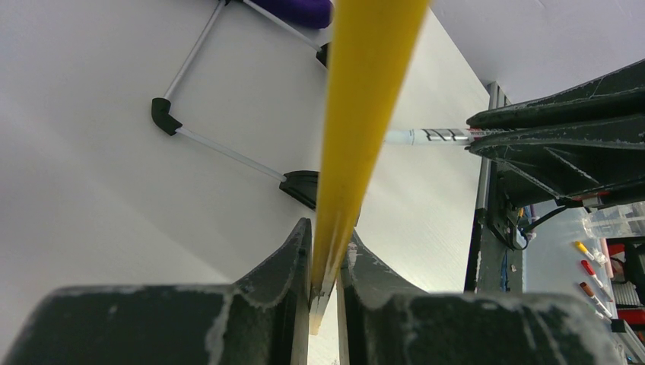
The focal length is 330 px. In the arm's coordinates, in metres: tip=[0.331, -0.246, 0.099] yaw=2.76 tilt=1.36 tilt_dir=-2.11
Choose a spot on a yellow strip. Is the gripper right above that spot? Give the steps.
Yellow strip: at (377, 24)
Spot straight below the gripper: (239, 259)
Error right in the image ≈ -0.063 m (as if seen from straight overhead; perspective puts the point's pixel right of the landing spot)
Error up in the image ≈ -0.011 m (as if seen from straight overhead; perspective puts the point's pixel above the landing spot)
Image right, in the arm's axes = (cos(yaw), sin(yaw)) = (cos(2.76), sin(2.76)) = (-0.928, 0.372)
Image up, in the arm's axes = (-sin(yaw), cos(yaw)) = (-0.372, -0.928)
Move = error right × image right + error up × image up = -0.063 × (-0.928, 0.372) + (-0.011) × (-0.372, -0.928) = (0.063, -0.013) m
Target = tip + move = (0.331, -0.246) + (0.063, -0.013) = (0.394, -0.259) m
Distance to move = √(0.063² + (-0.013)²) = 0.064 m
Lined up (within 0.02 m)? 0.064 ≥ 0.02, so no
